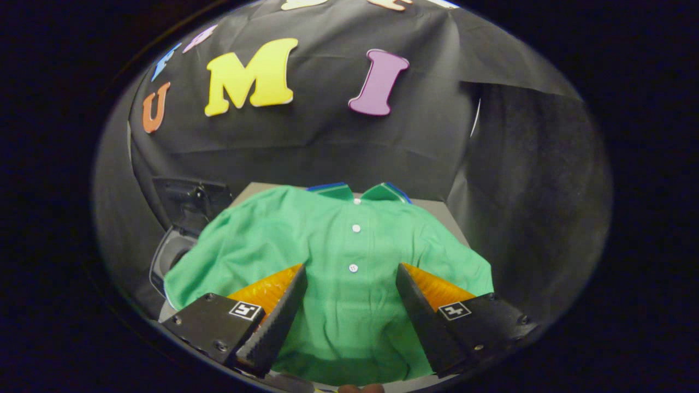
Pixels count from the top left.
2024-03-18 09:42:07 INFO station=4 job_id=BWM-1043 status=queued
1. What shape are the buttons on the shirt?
The buttons are round.
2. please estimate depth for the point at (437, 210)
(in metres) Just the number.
0.298
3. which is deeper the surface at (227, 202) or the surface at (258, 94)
surface at (258, 94)
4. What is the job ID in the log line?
BWM-1043
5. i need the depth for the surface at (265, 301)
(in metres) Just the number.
0.076
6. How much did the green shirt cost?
The photo can't show that.
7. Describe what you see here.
A green collared shirt with white buttons is laid out flat in front of a two-fingered gripper with orange and black fingers. Behind it hangs black fabric decorated with colourful letters, including a yellow M and a purple I. The view is through a wide, rounded lens with dark edges.
